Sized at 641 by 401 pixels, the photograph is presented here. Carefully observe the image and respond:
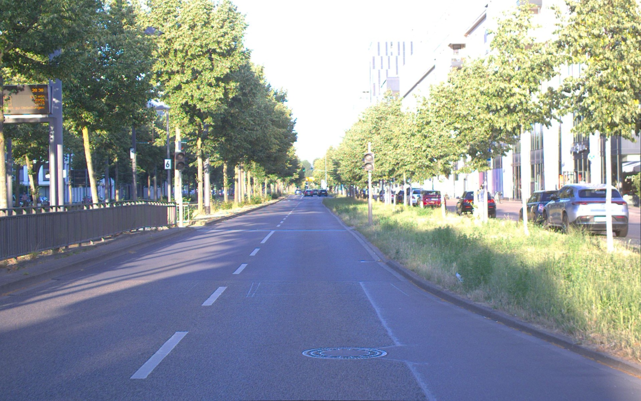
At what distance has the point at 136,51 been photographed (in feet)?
98.3

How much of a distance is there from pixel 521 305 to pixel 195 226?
29.0m

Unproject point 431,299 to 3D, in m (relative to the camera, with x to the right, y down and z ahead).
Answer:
(1.62, 1.45, 16.33)

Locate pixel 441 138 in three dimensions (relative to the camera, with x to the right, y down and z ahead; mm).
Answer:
(5453, -2551, 50705)

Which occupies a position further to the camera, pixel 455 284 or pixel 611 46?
pixel 611 46

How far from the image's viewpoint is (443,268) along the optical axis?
1946 centimetres

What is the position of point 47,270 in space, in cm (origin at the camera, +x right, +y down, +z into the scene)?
(-454, 124, 1922)

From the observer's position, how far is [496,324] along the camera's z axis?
1304cm

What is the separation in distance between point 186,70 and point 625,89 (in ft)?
102

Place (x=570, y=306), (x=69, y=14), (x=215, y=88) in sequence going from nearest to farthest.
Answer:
(x=570, y=306) → (x=69, y=14) → (x=215, y=88)

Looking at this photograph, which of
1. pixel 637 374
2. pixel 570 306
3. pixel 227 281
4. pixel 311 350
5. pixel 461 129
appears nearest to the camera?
pixel 637 374

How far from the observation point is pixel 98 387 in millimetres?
8680

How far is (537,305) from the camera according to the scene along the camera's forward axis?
12933mm

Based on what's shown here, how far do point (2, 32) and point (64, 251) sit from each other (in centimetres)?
441

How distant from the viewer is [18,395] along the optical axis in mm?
8434

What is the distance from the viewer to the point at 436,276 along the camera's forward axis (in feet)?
61.1

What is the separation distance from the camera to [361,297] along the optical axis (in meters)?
16.3

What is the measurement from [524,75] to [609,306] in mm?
19114

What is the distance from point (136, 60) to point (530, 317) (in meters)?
19.3

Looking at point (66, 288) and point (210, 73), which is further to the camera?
point (210, 73)

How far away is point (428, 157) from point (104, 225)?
26105 millimetres

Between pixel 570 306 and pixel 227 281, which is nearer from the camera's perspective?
pixel 570 306

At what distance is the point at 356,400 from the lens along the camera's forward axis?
8194 mm
